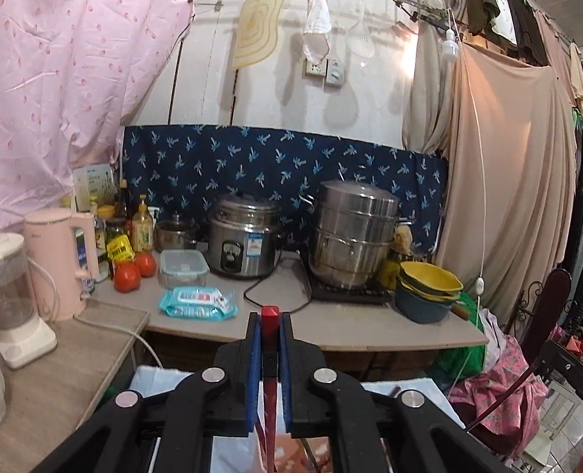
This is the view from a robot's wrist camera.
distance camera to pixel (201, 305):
68.3 cm
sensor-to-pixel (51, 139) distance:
57.0 cm
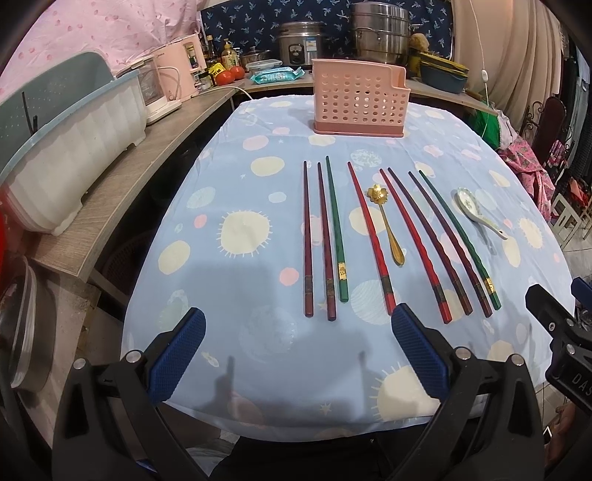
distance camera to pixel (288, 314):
19.8 cm
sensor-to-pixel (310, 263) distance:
23.0 cm
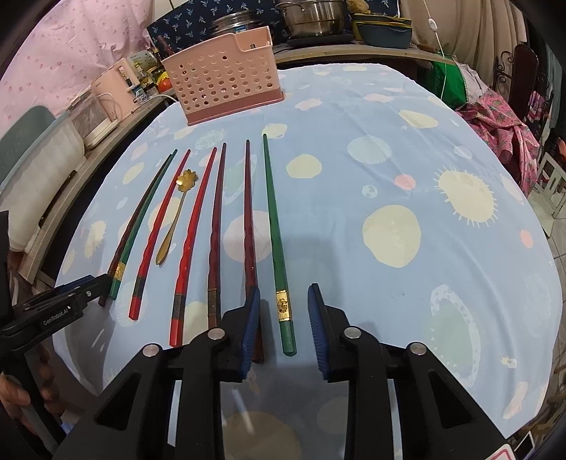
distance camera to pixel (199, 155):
26.3 cm
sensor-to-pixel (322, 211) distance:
16.7 cm
